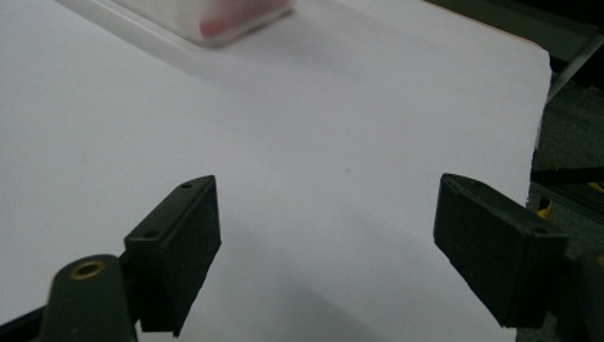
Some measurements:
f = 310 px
I need the actual distance from pixel (419, 255) to pixel (190, 274), not the on-screen one. Give it in m. Return JSON. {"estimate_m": 0.121}
Distance, pixel (111, 90) to pixel (398, 215), in m? Return JSON. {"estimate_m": 0.194}
Depth reading at pixel (329, 291), in m? Return JSON. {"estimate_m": 0.139}
